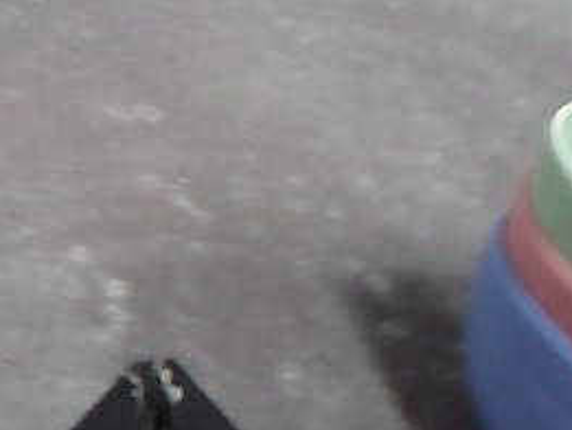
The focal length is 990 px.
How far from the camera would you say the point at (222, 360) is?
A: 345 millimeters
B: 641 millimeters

A: 345 millimeters

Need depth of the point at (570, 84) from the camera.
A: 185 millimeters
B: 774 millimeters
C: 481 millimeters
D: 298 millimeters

B: 774 millimeters

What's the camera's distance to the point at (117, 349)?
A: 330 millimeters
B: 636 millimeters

A: 330 millimeters

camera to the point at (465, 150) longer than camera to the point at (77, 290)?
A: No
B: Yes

B: Yes

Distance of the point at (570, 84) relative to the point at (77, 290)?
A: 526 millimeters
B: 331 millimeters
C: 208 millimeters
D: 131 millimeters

A: 526 millimeters

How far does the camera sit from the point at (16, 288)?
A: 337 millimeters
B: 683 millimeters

A: 337 millimeters

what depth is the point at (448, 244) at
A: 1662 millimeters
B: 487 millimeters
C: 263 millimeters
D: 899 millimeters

B: 487 millimeters

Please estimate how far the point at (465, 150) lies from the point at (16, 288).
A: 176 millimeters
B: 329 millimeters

B: 329 millimeters

